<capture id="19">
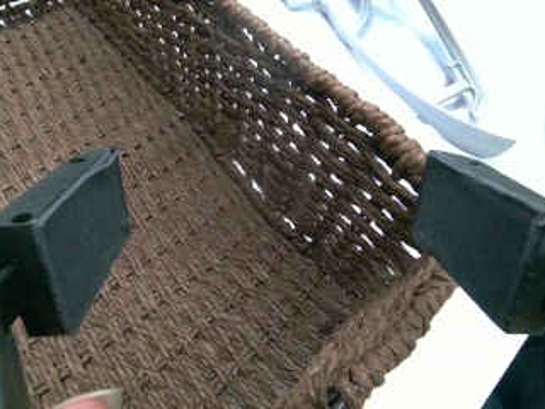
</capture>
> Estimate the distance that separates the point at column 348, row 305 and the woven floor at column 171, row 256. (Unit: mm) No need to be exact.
112 mm
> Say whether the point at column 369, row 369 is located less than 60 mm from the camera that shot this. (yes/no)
No
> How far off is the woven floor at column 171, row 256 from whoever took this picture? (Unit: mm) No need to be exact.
224 mm
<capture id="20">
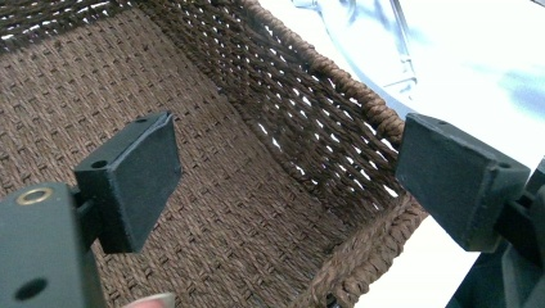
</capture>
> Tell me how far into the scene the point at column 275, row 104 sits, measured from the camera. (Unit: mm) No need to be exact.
218 mm
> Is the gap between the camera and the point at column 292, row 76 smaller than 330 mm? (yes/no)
Yes
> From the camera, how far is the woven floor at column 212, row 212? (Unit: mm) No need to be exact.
222 mm
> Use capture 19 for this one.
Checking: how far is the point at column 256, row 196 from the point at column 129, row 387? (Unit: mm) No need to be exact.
134 mm
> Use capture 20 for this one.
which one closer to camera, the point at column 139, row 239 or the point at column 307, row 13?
The point at column 139, row 239
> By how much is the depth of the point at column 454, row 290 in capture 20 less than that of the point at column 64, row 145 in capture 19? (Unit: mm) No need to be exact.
42 mm
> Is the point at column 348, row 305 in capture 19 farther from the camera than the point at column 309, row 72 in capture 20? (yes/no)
Yes
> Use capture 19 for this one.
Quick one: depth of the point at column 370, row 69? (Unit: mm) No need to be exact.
350 mm
